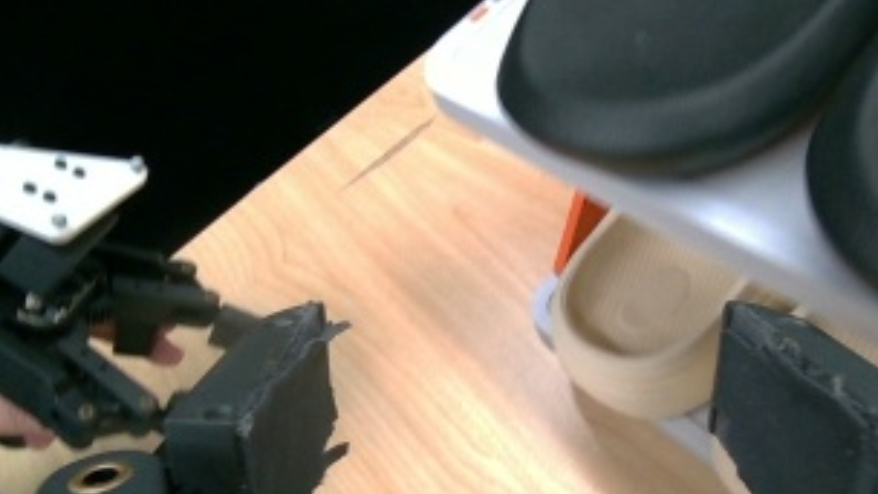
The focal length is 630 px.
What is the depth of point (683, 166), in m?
0.162
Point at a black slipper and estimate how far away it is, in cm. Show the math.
Position in the image: (671, 59)
Endpoints: (501, 69), (841, 69)
Size in the image = 841 - 501 = 340 px
Physical size: about 9.4 cm
Distance = focal length * physical size / size in the image = 630 * 9.4 / 340 = 17.4 cm
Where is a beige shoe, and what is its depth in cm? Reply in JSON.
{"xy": [645, 290], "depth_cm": 29.3}
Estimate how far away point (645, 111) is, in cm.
16.7
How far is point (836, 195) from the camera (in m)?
0.142
